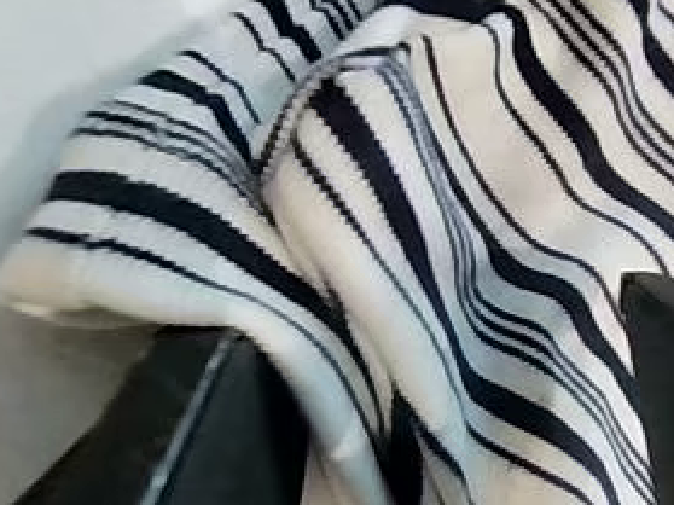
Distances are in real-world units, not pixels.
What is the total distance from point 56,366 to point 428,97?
0.057m

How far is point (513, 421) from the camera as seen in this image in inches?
3.93

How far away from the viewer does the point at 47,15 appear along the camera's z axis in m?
0.095

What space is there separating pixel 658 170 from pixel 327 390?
76mm

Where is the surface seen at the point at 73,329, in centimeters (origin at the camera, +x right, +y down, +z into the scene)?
(-2.8, 0.8, 8.8)

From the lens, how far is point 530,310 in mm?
107

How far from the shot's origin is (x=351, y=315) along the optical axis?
0.283ft

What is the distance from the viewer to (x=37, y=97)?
0.304 feet

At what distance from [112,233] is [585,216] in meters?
0.072

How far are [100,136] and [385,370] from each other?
41 mm

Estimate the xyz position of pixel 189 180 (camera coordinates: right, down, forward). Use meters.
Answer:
(-0.015, -0.008, 0.084)

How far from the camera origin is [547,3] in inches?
4.49

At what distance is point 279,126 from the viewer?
0.091 meters

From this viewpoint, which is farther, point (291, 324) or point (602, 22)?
point (602, 22)

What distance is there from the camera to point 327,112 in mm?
89

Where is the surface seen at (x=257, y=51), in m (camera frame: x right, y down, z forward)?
(-0.010, -0.027, 0.102)

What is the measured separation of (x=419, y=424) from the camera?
3.60 inches

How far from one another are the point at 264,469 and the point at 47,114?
0.048 m
